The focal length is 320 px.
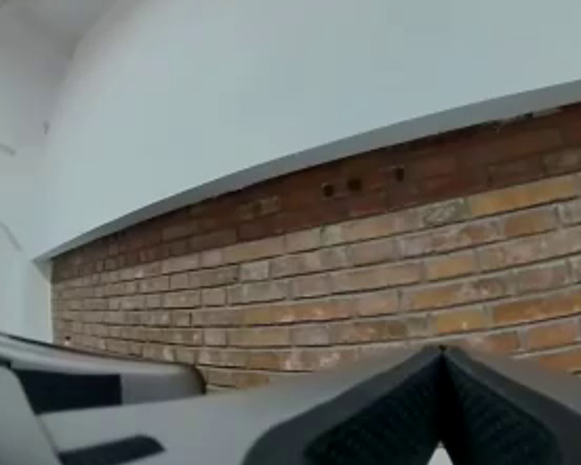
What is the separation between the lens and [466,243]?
0.592m

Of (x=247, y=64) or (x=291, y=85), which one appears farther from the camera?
(x=247, y=64)

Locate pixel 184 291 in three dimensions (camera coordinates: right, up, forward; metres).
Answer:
(-0.366, -0.198, 1.176)

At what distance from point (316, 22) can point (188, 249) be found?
83.0 centimetres

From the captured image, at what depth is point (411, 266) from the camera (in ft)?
2.189

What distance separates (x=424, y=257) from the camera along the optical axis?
2.135 ft

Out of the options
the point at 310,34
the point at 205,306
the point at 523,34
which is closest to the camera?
the point at 523,34

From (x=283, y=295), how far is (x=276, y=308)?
40 millimetres

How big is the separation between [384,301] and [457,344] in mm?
189

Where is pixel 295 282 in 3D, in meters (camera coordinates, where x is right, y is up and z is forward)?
(0.011, -0.130, 0.866)

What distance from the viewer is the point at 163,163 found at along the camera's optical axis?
3.604 feet

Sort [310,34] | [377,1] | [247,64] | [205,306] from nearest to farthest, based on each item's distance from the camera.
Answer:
[377,1], [310,34], [247,64], [205,306]

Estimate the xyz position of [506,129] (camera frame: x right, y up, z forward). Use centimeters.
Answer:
(45.0, 22.5, 55.2)

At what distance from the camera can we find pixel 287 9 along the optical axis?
0.861 meters

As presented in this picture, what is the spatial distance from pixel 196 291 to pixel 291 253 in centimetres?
41.8

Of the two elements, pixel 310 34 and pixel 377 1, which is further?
pixel 310 34

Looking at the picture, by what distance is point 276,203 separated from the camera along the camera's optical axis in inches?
37.06

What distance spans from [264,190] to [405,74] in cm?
53.6

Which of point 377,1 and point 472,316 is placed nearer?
point 472,316

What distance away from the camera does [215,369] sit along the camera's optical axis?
1041mm

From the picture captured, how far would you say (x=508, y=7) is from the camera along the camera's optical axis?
44.8 centimetres

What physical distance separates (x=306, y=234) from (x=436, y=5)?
0.651 metres

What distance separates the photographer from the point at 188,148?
3.330ft
